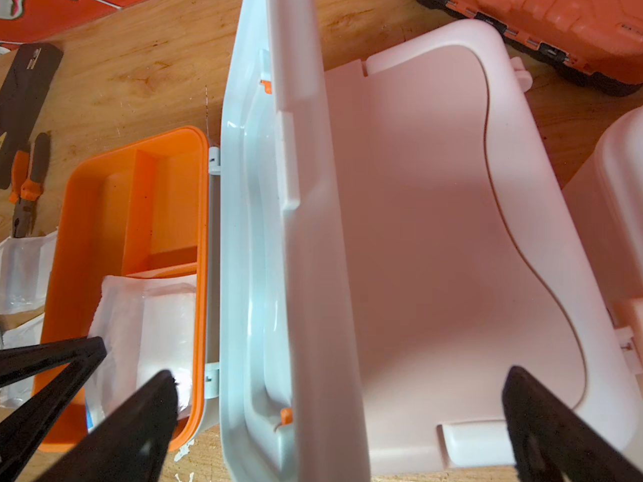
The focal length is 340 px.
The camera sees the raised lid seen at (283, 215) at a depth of 106 millimeters.
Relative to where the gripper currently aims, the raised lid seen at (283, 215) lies 20 millimeters left and 36 millimeters up.
